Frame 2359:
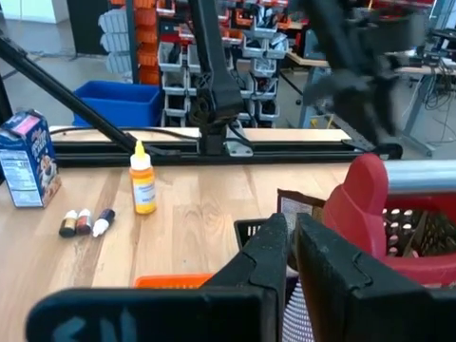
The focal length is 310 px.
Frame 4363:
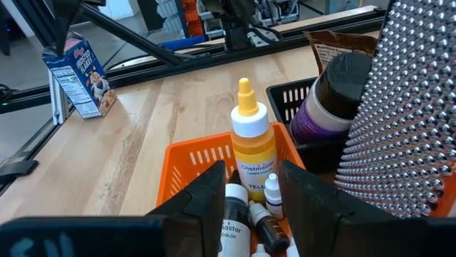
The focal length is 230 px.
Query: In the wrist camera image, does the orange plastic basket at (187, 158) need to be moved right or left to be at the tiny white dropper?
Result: Right.
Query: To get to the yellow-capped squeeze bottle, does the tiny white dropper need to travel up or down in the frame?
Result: Up.
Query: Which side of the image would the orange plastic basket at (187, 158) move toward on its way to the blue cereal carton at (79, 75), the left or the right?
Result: Left.
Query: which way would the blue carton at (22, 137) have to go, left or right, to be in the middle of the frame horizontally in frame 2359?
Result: Right.
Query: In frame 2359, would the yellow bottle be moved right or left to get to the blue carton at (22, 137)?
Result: Left.
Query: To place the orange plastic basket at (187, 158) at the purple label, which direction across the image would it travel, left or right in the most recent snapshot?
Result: Right.
